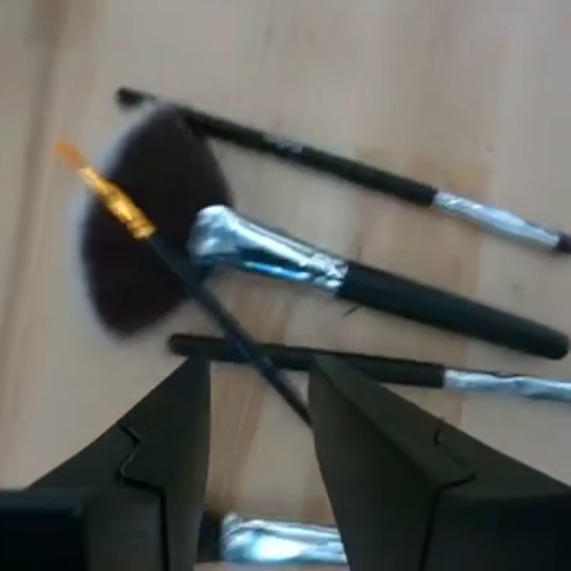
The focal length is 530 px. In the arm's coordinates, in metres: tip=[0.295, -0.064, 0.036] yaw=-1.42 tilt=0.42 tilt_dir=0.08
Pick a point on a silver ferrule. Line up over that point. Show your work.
Silver ferrule: at (234, 244)
Going straight down, the gripper lands at: (245, 359)
Gap right in the picture ~ -0.003 m
Gap up in the picture ~ 0.034 m
Picture right, in the arm's axes = (cos(yaw), sin(yaw)) = (cos(-1.42), sin(-1.42)) = (0.150, -0.989)
Picture up, in the arm's axes = (-sin(yaw), cos(yaw)) = (0.989, 0.150)
Move = gap right * picture right + gap up * picture up = -0.003 * (0.150, -0.989) + 0.034 * (0.989, 0.150) = (0.033, 0.008) m
Target = tip + move = (0.295, -0.064) + (0.033, 0.008) = (0.328, -0.056) m
Distance to move = sqrt(0.033**2 + 0.008**2) = 0.034 m
Lined up to begin with (within 0.02 m)? 0.034 >= 0.02, so no
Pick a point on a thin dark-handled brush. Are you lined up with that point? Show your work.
Thin dark-handled brush: at (411, 190)
Going straight down, the gripper lands at: (245, 359)
Gap right in the picture ~ 0.052 m
Gap up in the picture ~ 0.052 m
Picture right, in the arm's axes = (cos(yaw), sin(yaw)) = (cos(-1.42), sin(-1.42)) = (0.150, -0.989)
Picture up, in the arm's axes = (-sin(yaw), cos(yaw)) = (0.989, 0.150)
Move = gap right * picture right + gap up * picture up = 0.052 * (0.150, -0.989) + 0.052 * (0.989, 0.150) = (0.059, -0.044) m
Target = tip + move = (0.295, -0.064) + (0.059, -0.044) = (0.354, -0.108) m
Distance to move = sqrt(0.059**2 + (-0.044)**2) = 0.074 m
Lined up (within 0.02 m)? 0.074 >= 0.02, so no
